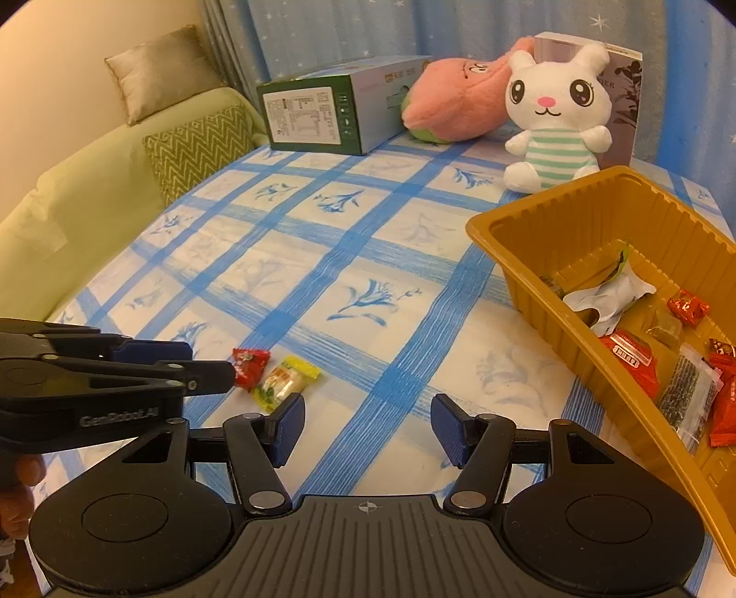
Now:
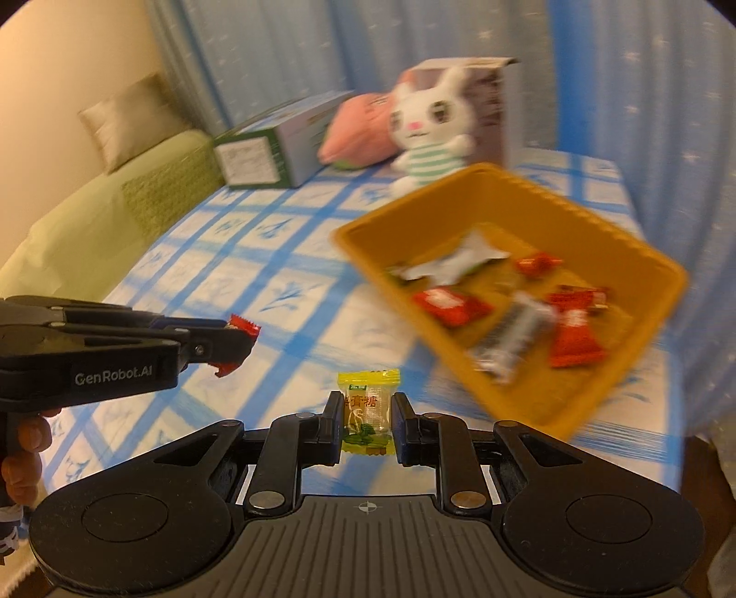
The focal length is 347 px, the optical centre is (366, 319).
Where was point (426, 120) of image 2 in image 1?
[563, 98]
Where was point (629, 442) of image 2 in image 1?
out of view
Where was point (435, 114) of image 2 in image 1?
[574, 93]
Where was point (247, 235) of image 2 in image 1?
[301, 205]
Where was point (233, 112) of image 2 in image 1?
[275, 71]
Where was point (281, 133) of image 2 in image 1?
[352, 85]
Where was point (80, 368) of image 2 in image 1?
on the gripper
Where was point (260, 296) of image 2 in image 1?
[326, 294]
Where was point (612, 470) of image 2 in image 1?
on the gripper
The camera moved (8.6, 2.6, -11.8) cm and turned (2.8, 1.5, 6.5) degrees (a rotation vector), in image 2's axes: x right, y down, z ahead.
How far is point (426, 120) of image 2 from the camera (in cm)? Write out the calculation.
Same point in image 1: (563, 98)
Lens distortion: too large to triangulate
Estimated depth ≈ 37.8 cm
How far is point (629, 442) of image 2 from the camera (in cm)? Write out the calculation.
Same point in image 1: out of view, so can't triangulate
Estimated depth ≈ 19.2 cm
